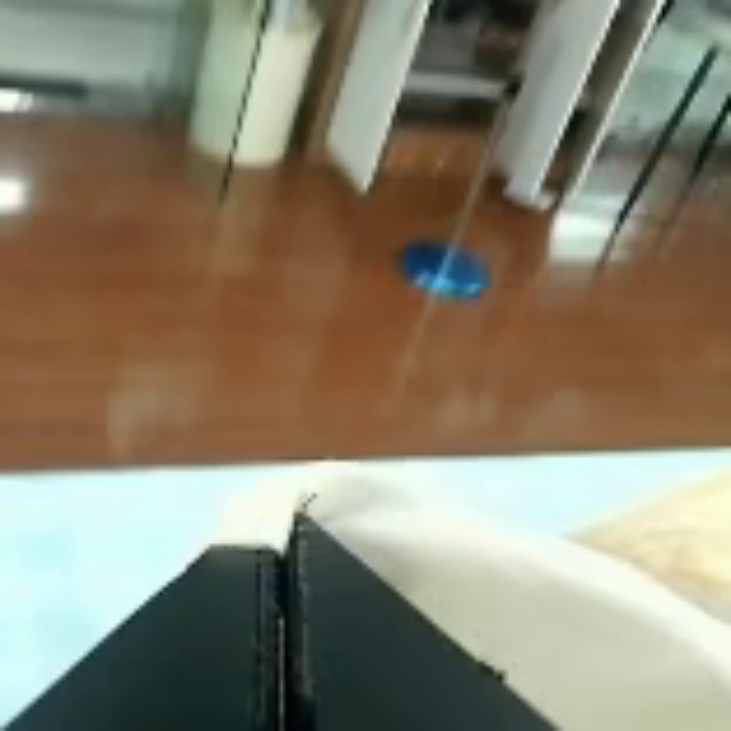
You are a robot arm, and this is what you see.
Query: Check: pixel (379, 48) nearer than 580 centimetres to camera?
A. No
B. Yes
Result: B.
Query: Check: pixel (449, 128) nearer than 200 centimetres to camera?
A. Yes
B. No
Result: B.
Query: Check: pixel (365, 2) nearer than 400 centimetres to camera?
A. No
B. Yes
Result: B.
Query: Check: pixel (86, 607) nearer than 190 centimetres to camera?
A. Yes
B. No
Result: A.
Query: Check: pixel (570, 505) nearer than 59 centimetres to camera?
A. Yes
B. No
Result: B.
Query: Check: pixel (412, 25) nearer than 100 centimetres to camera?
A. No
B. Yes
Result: A.
